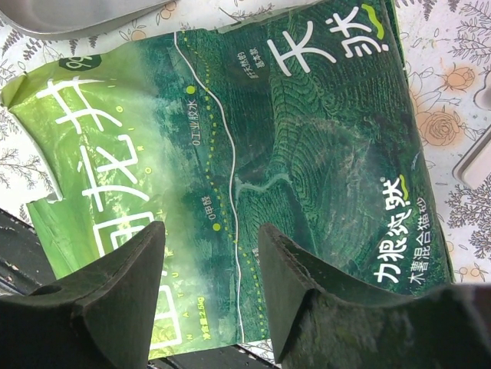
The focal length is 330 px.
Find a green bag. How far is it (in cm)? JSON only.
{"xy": [217, 132], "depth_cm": 18.4}
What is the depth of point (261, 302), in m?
0.204
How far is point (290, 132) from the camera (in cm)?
18.6
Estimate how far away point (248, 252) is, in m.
0.202
